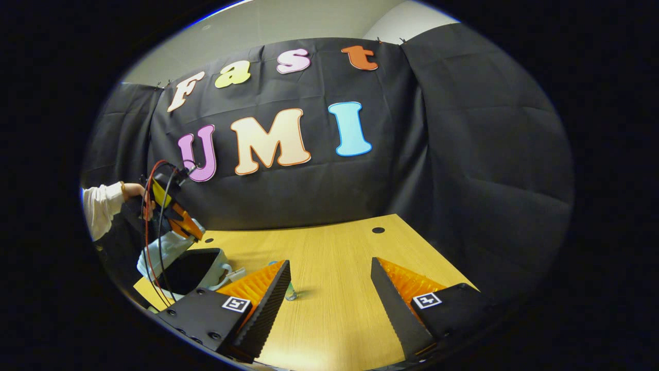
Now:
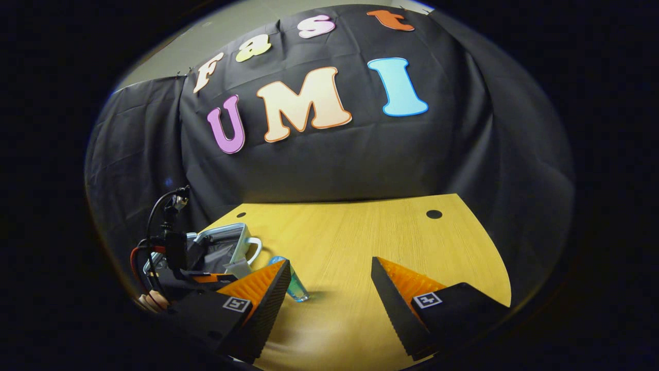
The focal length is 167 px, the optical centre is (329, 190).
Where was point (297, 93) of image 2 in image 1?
[267, 131]
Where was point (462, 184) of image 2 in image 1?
[400, 206]
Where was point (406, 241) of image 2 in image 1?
[360, 251]
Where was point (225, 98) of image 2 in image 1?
[200, 126]
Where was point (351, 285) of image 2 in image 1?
[327, 285]
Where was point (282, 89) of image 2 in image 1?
[254, 125]
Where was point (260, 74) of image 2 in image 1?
[235, 106]
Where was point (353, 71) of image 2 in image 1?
[316, 114]
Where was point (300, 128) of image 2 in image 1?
[268, 164]
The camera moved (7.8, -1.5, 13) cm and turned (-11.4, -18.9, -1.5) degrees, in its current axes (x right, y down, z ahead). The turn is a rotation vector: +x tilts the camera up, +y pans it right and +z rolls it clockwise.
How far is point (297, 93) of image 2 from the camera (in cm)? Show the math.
Match in image 1: (267, 131)
Lens distortion: too large to triangulate
Estimated depth ≈ 57.7 cm
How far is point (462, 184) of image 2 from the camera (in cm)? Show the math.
Match in image 1: (400, 206)
Lens distortion: too large to triangulate
Estimated depth ≈ 56.7 cm
